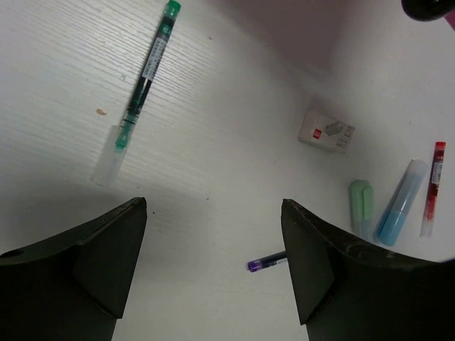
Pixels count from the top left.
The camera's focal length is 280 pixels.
am I lined up on the green marker near x=109, y=163 to within 4.2 cm
nope
L/R offset to the small white eraser near x=324, y=131 from the tips?
right 10.3 cm
How far forward, along the gripper's axis, is the red pen near x=439, y=148 from the tips of the jaws?
approximately 18.5 cm
Find the left/right offset of the red pen near x=439, y=148 relative to the tips of the gripper.
right 30.1 cm
Along the viewing direction, how far away is the small white eraser near x=324, y=131?
approximately 26.9 cm
Looking down the gripper's axis, how far ahead of the tips is the green marker near x=109, y=163?
approximately 5.4 cm
